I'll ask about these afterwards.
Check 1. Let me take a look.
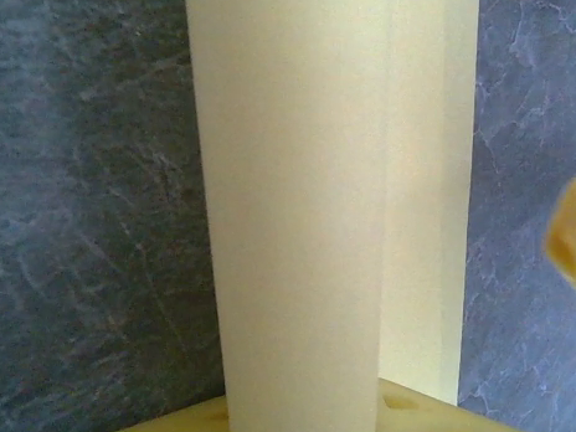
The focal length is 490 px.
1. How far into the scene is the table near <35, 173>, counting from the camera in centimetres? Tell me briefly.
6.3 cm, roughly.
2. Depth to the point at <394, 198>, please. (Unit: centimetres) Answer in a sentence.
It's roughly 10.5 cm from the lens.
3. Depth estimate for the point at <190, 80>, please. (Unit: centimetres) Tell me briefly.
Around 7.3 cm.
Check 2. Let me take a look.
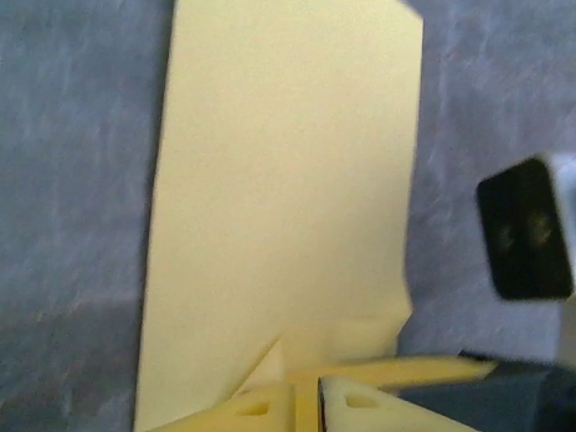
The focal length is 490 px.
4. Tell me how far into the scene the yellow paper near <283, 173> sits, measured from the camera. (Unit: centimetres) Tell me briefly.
13.0 cm, roughly.
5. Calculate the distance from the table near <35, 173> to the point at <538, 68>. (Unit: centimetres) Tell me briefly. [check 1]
Roughly 12.8 cm.
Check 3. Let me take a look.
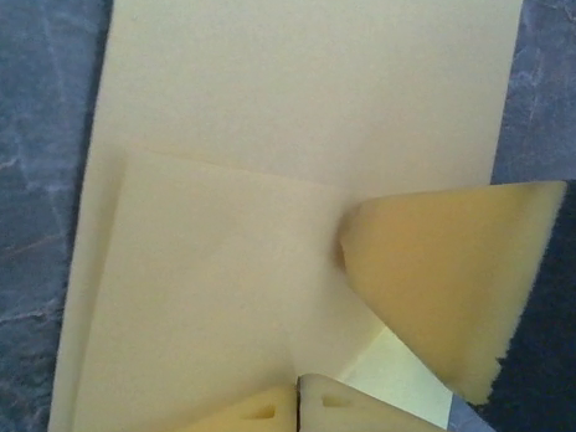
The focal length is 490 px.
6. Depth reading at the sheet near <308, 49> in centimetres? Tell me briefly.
Roughly 8.8 cm from the viewpoint.
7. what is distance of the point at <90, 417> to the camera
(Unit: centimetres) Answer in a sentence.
The point at <90, 417> sits about 7.4 cm away.
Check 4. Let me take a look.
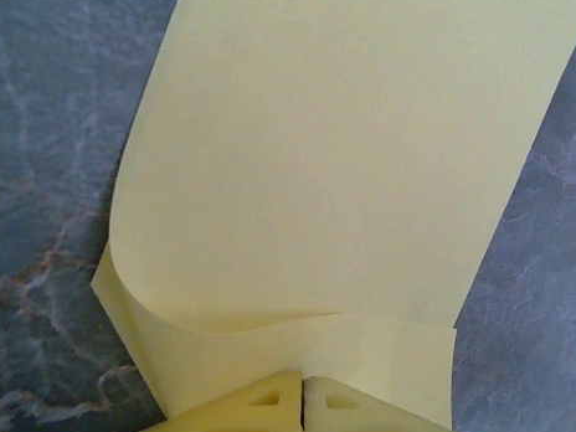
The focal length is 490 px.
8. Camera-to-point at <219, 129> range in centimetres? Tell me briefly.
Around 6.8 cm.
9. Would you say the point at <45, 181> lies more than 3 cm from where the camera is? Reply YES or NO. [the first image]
YES
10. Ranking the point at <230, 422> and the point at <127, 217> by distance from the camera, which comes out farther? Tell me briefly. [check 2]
The point at <127, 217>.
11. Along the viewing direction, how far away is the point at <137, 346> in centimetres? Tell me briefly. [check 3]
Close to 7.7 cm.
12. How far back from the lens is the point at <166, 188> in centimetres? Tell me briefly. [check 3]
Roughly 7.6 cm from the viewpoint.
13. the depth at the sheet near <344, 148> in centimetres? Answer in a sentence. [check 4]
I'd say 8.5 cm.
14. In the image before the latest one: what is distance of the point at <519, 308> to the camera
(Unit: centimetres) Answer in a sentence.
I'd estimate 6.6 cm.
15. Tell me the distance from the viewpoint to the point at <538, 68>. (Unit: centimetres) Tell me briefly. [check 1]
Maybe 13.2 cm.
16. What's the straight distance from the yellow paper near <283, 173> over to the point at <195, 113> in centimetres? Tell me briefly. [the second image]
Somewhere around 3.0 cm.
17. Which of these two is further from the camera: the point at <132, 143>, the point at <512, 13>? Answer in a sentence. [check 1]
That would be the point at <512, 13>.
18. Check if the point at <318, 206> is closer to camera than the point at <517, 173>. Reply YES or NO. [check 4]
YES
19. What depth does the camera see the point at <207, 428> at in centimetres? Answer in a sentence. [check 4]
It's roughly 7.1 cm from the lens.
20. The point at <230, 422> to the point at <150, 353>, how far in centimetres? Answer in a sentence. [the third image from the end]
That's roughly 3.9 cm.
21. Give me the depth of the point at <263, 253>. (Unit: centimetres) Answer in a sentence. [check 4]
It's about 7.9 cm away.
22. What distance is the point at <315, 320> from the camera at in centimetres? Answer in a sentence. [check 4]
I'd say 9.1 cm.
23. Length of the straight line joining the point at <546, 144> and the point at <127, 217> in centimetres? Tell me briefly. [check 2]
About 24.2 cm, straight-line.
